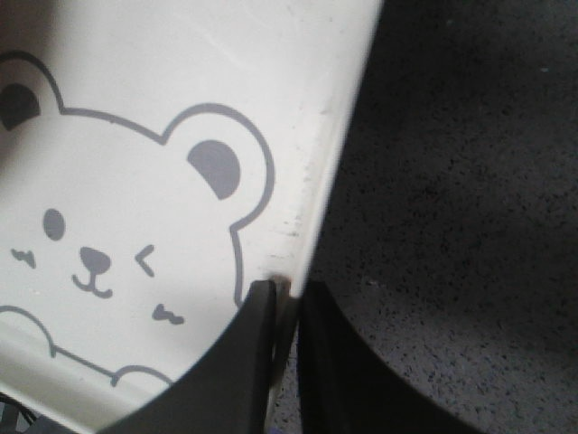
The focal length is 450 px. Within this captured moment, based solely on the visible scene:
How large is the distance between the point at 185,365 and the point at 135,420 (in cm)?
8.1

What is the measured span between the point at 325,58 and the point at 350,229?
122 millimetres

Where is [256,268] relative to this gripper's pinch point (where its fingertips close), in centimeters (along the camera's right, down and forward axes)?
(-0.9, -1.1, 0.3)

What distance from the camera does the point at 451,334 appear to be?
0.691ft

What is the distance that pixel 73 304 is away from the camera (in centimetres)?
11.9

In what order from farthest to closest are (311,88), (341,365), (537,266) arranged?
1. (537,266)
2. (311,88)
3. (341,365)

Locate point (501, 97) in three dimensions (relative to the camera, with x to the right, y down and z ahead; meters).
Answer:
(0.093, -0.045, 0.196)

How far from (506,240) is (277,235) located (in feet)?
0.42

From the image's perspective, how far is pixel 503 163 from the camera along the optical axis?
19.7 cm

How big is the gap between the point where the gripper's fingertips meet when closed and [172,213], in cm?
4.3

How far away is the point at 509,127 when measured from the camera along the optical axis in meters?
0.20

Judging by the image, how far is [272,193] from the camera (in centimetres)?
12.1

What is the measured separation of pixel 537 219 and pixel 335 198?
0.09m

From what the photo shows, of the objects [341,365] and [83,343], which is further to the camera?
[83,343]

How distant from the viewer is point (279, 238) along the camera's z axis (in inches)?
4.75

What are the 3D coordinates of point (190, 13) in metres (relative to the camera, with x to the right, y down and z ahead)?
(-0.026, -0.049, 0.118)

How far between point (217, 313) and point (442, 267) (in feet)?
0.40

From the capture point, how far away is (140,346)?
5.48 inches

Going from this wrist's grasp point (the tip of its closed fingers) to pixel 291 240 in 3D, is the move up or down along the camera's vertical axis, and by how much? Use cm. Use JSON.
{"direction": "up", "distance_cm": 1.9}

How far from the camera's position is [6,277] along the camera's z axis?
122 mm

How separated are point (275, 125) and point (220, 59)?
0.02 meters

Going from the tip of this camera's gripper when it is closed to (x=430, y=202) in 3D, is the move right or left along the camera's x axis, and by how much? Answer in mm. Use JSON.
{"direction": "right", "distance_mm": 66}

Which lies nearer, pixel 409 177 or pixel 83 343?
pixel 83 343

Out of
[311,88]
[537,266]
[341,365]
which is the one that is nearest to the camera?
[341,365]

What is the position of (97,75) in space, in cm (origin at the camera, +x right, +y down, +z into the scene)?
(-5.5, -3.6, 12.9)

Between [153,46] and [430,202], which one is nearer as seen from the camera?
[153,46]

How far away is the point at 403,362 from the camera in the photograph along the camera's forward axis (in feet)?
0.72
